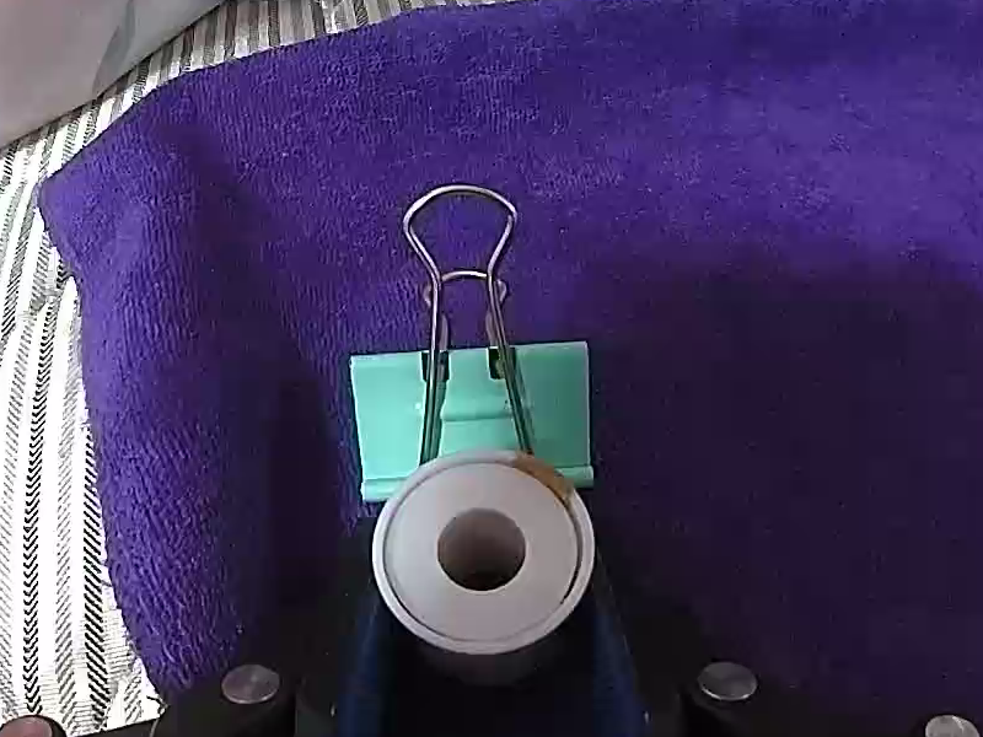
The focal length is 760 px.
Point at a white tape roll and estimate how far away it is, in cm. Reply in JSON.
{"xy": [484, 550], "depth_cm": 10.7}
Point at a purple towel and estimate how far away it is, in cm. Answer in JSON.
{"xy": [914, 424], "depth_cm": 13.9}
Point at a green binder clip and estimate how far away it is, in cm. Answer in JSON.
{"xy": [505, 396], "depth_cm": 12.8}
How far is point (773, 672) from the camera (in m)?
0.113
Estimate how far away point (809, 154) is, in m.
0.185
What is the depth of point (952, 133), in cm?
19.2
